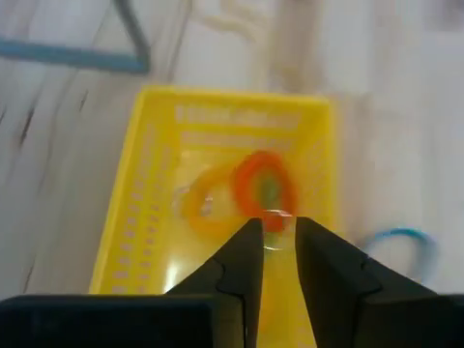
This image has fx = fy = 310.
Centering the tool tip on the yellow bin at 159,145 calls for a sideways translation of 7.0 cm left.
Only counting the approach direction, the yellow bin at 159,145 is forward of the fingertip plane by 9.6 cm.
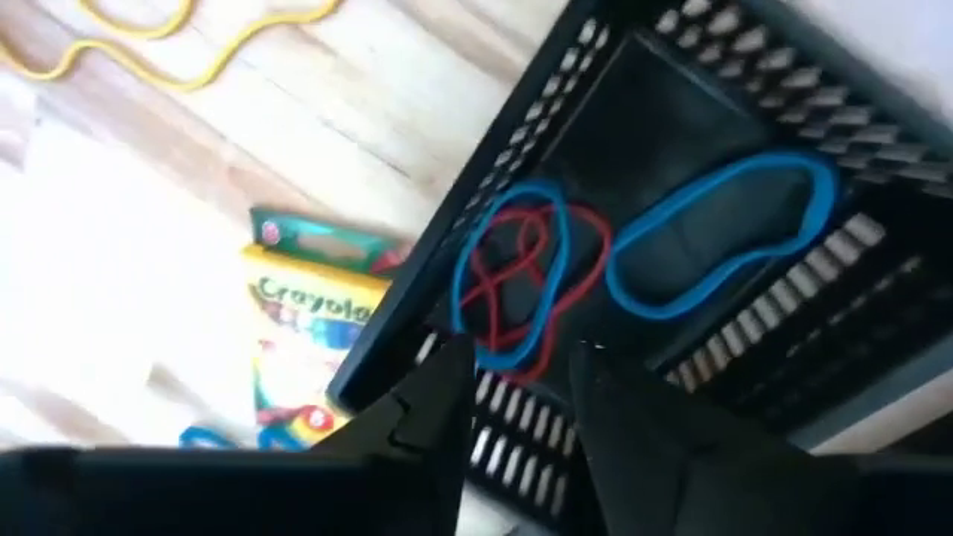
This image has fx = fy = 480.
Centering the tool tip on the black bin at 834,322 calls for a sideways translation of 8.8 cm right.
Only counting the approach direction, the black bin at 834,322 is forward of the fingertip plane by 2.3 cm.
